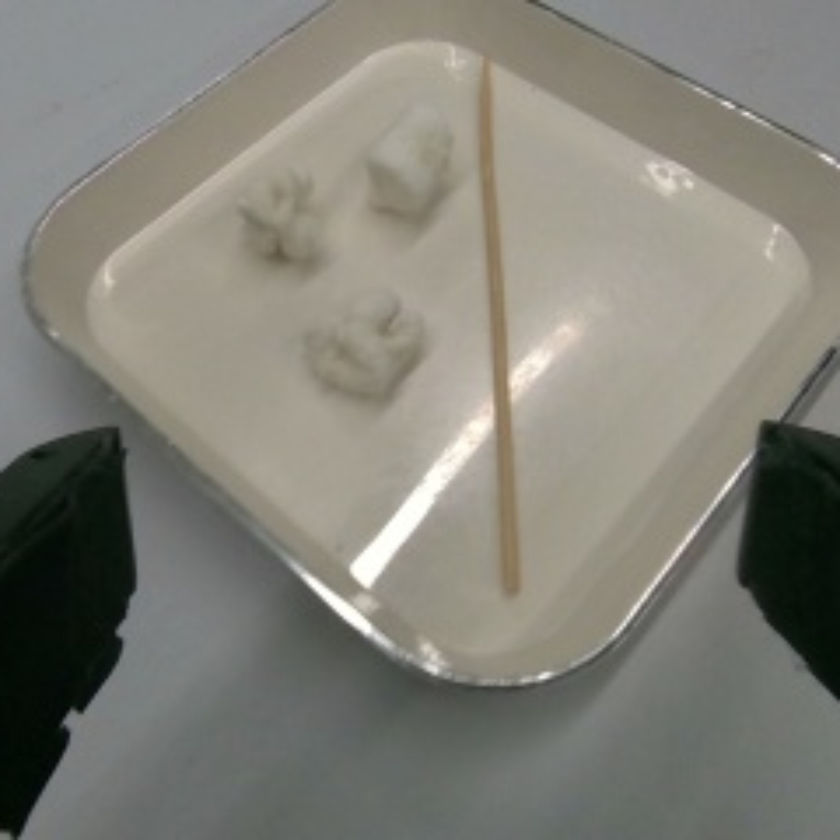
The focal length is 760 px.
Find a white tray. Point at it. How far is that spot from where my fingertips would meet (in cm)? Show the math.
Where the fingertips would meet: at (422, 471), depth ≈ 11.4 cm
White tray: at (694, 236), depth ≈ 18.4 cm
Forward = object depth - fingertip depth = 18.4 - 11.4 = 7.0 cm
Right of the fingertips ≈ 7.2 cm
Down from the fingertips ≈ -5.2 cm
Straight-line distance = sqrt(forward^2 + right^2 + down^2) = sqrt(7.0^2 + 7.2^2 + (-5.2)^2) = 11.3 cm
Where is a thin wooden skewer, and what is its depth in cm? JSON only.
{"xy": [488, 117], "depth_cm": 20.3}
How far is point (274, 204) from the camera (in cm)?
16.9
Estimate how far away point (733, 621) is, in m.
0.145
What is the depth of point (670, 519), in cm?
14.6
